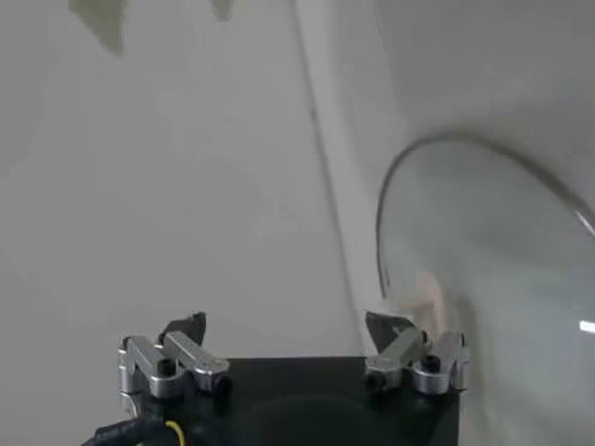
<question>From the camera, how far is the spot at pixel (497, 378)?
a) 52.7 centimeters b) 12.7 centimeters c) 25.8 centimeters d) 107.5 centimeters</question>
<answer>c</answer>
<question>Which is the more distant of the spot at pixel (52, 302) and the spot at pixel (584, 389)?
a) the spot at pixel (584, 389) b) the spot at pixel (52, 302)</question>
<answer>b</answer>
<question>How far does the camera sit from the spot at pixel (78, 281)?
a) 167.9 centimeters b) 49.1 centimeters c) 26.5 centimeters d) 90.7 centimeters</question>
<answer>b</answer>
